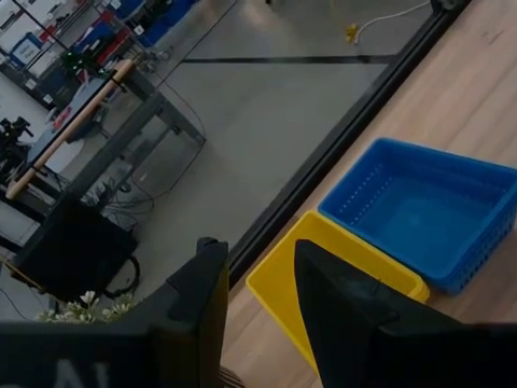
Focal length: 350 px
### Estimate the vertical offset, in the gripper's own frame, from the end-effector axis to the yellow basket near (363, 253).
down 4.7 inches

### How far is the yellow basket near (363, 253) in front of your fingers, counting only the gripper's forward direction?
about 8.6 inches

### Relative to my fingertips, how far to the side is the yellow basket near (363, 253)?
right 4.8 inches

